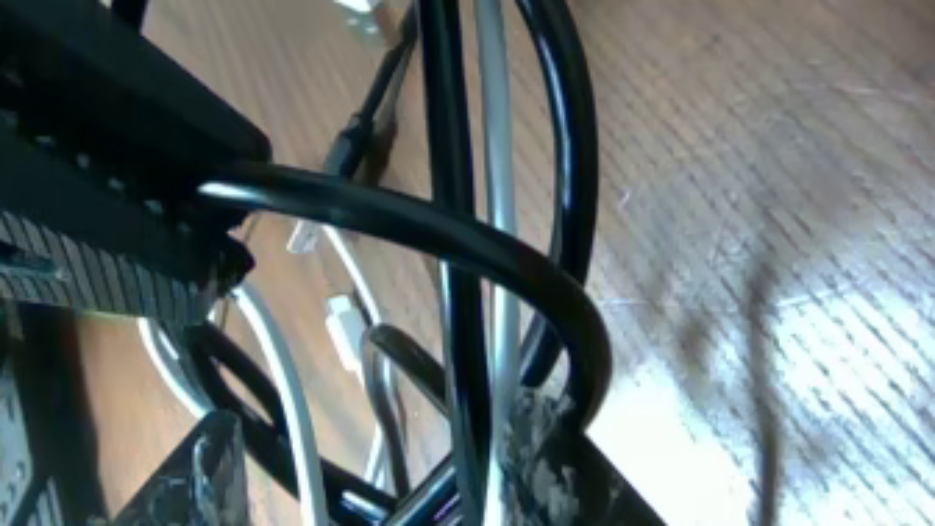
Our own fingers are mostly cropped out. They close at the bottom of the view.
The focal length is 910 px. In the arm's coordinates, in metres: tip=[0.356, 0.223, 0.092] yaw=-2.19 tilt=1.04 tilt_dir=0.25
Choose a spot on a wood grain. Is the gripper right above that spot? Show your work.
Wood grain: pixel (922, 32)
Where the gripper would land: (819, 431)
Offset right in the image ≈ 0.023 m
Offset up in the image ≈ 0.066 m
Image right, in the arm's axes = (cos(yaw), sin(yaw)) = (cos(-2.19), sin(-2.19)) = (-0.580, -0.814)
Image up, in the arm's axes = (-sin(yaw), cos(yaw)) = (0.814, -0.580)
Move = offset right × image right + offset up × image up = 0.023 × (-0.580, -0.814) + 0.066 × (0.814, -0.580) = (0.040, -0.057) m
Target = tip + move = (0.356, 0.223) + (0.040, -0.057) = (0.396, 0.166) m
Distance to move = √(0.040² + (-0.057)²) = 0.070 m
Lined up (within 0.02 m)? 0.070 ≥ 0.02, so no
